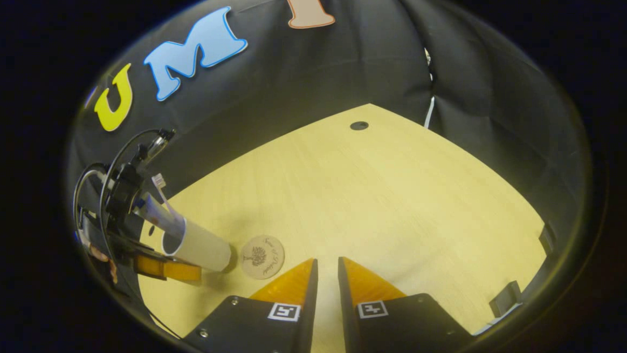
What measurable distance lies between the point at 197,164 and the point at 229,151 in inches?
5.62

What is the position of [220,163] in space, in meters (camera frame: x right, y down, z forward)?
(-0.337, -0.058, 0.561)

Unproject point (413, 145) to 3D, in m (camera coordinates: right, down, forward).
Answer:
(0.233, -0.086, 0.350)

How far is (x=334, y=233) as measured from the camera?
0.839 feet

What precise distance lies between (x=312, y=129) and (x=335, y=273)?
0.482 metres

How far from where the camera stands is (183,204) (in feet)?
1.541

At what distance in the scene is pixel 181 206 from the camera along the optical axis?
465mm

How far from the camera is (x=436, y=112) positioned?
49.7cm

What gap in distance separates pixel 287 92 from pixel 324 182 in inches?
13.94

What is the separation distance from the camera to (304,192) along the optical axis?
34.5cm

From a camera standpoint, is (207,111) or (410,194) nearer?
(410,194)

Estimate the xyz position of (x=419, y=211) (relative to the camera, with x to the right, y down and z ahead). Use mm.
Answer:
(168, 61, 233)

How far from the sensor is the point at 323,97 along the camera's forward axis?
52.6 centimetres

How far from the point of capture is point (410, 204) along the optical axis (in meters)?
0.249

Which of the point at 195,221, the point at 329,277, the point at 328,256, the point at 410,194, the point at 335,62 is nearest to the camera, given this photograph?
the point at 329,277

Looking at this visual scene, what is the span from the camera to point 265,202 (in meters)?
0.356

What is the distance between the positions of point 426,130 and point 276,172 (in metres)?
0.419

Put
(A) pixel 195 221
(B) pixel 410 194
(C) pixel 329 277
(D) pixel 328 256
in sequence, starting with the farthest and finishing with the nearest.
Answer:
(A) pixel 195 221 > (B) pixel 410 194 > (D) pixel 328 256 > (C) pixel 329 277

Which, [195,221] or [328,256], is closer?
[328,256]

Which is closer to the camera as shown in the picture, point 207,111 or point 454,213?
point 454,213

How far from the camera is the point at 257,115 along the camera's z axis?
1.635ft

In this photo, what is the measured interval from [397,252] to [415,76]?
2.060ft

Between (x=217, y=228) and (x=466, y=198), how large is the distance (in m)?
0.514
